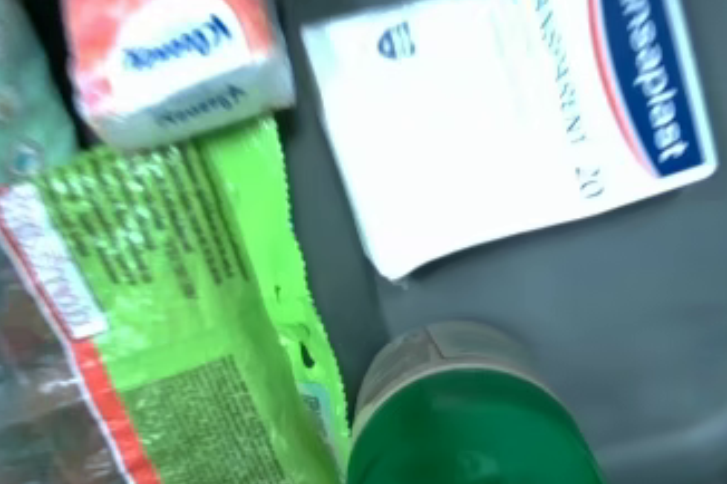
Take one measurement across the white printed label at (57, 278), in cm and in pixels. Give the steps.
Real size ~ 4.8 cm
Edges: (9, 190), (89, 335)
Size in the image = sqrt((89 - 9)**2 + (335 - 190)**2) = 166 px
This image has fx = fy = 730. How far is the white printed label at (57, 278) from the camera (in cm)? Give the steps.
Depth = focal length * real size / size in the image = 730 * 4.8 / 166 = 21.1 cm
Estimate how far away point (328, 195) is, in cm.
23.8
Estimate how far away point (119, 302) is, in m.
0.22
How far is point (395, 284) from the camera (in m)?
0.25
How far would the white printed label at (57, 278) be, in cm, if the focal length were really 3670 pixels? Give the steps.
Depth = focal length * real size / size in the image = 3670 * 4.8 / 166 = 106.1 cm
